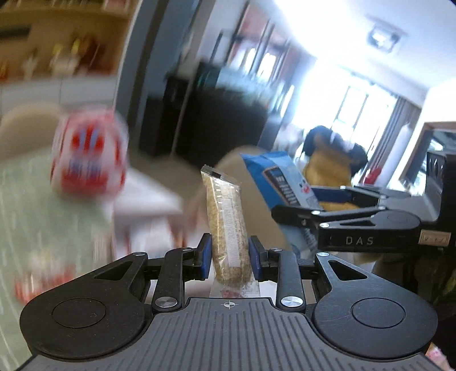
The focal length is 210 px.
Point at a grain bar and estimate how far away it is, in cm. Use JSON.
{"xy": [226, 228], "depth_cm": 14.6}
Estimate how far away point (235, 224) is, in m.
0.149
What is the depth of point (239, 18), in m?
2.122
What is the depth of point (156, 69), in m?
2.554
